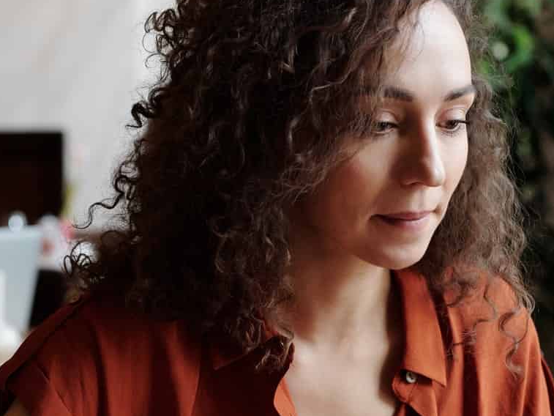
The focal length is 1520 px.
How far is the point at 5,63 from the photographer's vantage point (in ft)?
26.6

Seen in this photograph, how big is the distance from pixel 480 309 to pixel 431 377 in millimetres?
110

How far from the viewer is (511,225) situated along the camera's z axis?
1567 millimetres

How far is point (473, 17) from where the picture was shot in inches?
58.2

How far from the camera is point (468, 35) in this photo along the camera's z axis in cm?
146

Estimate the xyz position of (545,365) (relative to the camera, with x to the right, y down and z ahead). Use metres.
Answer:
(0.26, 0.15, 1.53)

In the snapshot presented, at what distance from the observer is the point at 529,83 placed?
5417 mm

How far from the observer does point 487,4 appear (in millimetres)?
5246

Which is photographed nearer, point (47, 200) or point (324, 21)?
point (324, 21)

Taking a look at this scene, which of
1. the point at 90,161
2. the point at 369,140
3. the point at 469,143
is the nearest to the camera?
the point at 369,140

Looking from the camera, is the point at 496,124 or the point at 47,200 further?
the point at 47,200

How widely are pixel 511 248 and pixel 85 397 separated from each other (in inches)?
19.7

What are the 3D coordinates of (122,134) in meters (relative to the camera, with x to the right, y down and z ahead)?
(-0.83, -0.40, 8.20)

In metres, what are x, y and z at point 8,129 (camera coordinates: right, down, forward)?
(-1.44, -0.43, 8.14)

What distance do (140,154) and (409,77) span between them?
29 cm

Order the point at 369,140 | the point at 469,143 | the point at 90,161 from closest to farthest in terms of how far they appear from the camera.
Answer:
1. the point at 369,140
2. the point at 469,143
3. the point at 90,161

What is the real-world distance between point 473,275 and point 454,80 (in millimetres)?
233

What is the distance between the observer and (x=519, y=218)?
1.65 meters

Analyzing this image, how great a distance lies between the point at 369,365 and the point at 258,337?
0.13 m

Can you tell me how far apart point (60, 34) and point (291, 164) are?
22.9 feet

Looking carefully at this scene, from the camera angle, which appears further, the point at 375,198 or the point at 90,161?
the point at 90,161

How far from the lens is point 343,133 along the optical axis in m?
1.31

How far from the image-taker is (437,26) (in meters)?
1.36
